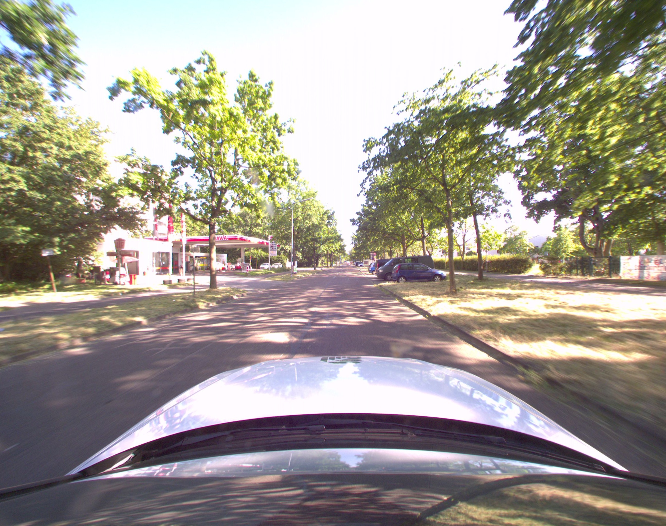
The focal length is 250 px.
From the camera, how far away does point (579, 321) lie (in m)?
5.68

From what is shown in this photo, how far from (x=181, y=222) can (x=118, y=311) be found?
13.5m

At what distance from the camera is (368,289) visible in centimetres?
1482

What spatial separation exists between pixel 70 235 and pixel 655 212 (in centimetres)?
3146

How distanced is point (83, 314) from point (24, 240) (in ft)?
33.6

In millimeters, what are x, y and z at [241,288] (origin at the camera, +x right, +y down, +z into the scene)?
(-7079, 1944, 18363)

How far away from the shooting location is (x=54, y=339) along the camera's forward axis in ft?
18.1

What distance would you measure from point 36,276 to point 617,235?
42222mm

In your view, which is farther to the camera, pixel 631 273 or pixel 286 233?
pixel 286 233

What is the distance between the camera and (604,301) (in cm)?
815

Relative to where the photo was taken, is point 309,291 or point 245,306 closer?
point 245,306

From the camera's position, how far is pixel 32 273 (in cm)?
1876

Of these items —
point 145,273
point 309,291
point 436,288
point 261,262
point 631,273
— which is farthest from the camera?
point 261,262

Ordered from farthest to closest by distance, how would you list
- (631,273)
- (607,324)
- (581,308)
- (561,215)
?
(561,215) > (631,273) > (581,308) > (607,324)

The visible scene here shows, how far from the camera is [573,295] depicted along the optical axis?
9.70 meters

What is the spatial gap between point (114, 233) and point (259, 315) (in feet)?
48.0

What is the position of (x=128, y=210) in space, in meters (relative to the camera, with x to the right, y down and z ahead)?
(-14.53, -3.51, 17.35)

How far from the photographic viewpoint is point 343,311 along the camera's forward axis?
26.4 ft

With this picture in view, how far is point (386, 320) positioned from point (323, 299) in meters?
4.59

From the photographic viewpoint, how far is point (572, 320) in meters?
5.75

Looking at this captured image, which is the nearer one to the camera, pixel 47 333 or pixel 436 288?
pixel 47 333

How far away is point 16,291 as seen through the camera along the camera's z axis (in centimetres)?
1454

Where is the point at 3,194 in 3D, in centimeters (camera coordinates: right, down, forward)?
(-2063, -412, 1539)
